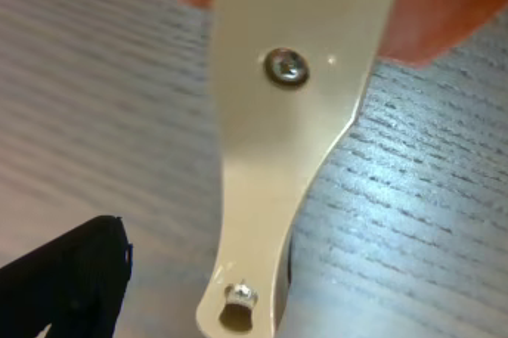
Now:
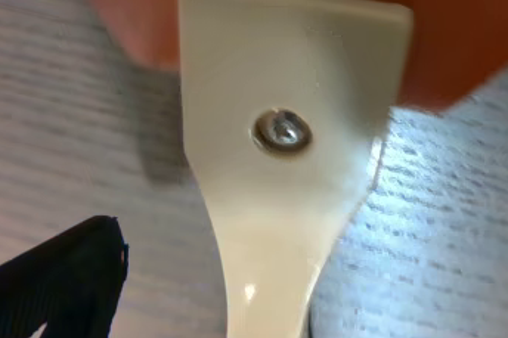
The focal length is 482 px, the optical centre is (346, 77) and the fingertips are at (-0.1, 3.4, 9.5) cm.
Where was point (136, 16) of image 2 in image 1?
out of view
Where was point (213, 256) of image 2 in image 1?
[216, 182]
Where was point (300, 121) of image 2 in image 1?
[301, 61]
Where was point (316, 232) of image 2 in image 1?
[300, 170]
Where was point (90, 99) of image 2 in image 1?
[130, 31]
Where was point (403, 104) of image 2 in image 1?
[385, 57]
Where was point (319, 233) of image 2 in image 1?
[302, 171]
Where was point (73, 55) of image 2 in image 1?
out of view
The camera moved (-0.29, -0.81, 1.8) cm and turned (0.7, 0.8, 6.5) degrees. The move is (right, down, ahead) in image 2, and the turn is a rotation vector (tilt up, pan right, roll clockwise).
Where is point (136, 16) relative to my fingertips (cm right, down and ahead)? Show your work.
In image 1: out of view, so can't triangulate
Depth by eye ≈ 7.7 cm
Right of the camera = (x − centre x) × depth / focal length = (136 − 346) × 7.7 / 482 = -3.4 cm
Down from the camera = (y − centre y) × depth / focal length = (16 − 77) × 7.7 / 482 = -1.0 cm
Offset = (right, down, depth) − fingertips = (-3.4, -1.0, 7.7) − (-0.1, 3.4, 9.5) = (-3.3, -4.4, -1.8) cm
Would closing now pinch that exact spot? no
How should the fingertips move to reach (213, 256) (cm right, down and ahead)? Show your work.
In image 1: (216, 182)
Lens distortion: small
Corrected for the turn = (216, 182) rotated by (-0.7, -0.8, -6.5) degrees = (222, 203)
Shift in y = 203 − 256 = -53 px
Pixels from centre = 203 − 77 = 126 px
Depth = (focal length × move down − pixels from centre × move ahead) / shift = (482 × (-0.81) − 126 × 1.8) / (-53) = (-390.42 − 226.8) / (-53) = -617.22 / (-53) = 11.6 cm
Right of the camera = (x − centre x) × depth / focal length = (213 − 346) × 11.6 / 482 = -3.2 cm
Down from the camera = (y − centre y) × depth / focal length = (256 − 77) × 11.6 / 482 = 4.3 cm
Offset = (right, down, depth) − fingertips = (-3.2, 4.3, 11.6) − (-0.1, 3.4, 9.5) = (-3.1, 0.9, 2.1) cm
Would closing now pinch that exact spot? no
